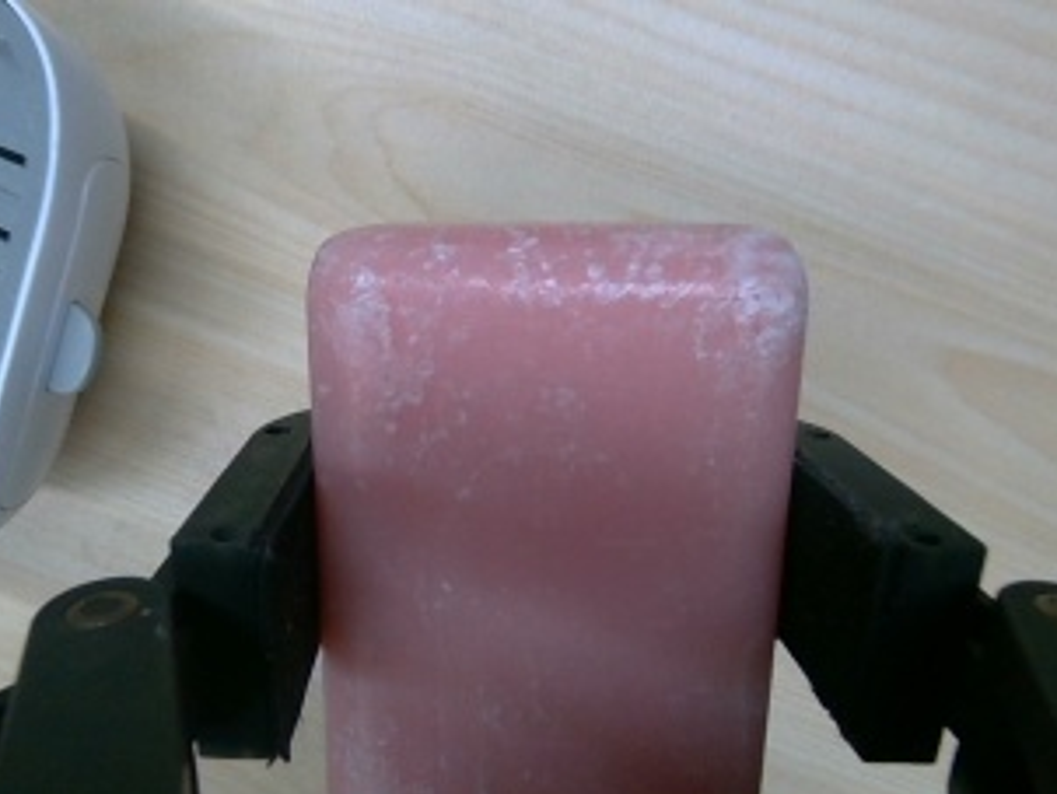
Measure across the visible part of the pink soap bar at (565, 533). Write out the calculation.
True size: about 4.7 cm
Edges: (323, 533), (782, 533)
Size in pixels = 782 - 323 = 459 px
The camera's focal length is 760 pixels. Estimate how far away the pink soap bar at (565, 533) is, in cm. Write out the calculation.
Distance from the camera = focal length * true size / size in pixels = 760 * 4.7 / 459 = 7.8 cm
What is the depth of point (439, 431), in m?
0.074
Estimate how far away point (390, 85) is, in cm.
19.3
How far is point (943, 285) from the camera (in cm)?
19.1
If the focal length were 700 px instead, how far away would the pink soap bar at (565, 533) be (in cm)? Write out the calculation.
Distance from the camera = focal length * true size / size in pixels = 700 * 4.7 / 459 = 7.2 cm
